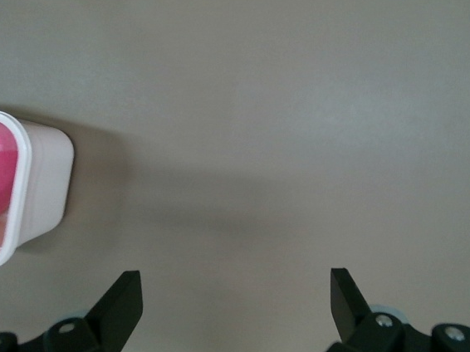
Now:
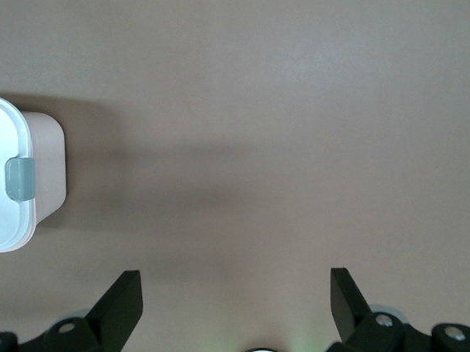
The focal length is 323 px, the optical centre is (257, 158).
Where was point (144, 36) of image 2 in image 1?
[172, 66]
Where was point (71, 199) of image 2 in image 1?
[68, 221]
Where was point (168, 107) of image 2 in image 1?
[184, 141]
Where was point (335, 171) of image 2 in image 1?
[355, 241]
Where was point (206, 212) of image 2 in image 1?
[203, 261]
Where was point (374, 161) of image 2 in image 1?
[404, 238]
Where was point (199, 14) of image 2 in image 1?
[232, 51]
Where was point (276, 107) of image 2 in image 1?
[299, 159]
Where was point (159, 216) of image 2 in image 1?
[152, 256]
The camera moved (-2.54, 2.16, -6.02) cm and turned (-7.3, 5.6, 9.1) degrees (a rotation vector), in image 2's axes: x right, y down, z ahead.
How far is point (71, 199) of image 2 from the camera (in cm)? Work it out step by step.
In image 1: (68, 221)
Lens distortion: small
Corrected for the turn = (68, 221) rotated by (7.3, -5.6, -9.1) degrees = (38, 214)
Shift in x = 38 - 71 = -33 px
Pixels from centre = 38 - 257 = -219 px
Depth = (focal length * move right - pixels from centre * move ahead) / shift = (323 * (-2.54) - (-219) * (-6.02)) / (-33) = (-820.42 - 1318.38) / (-33) = -2138.8 / (-33) = 64.8 cm
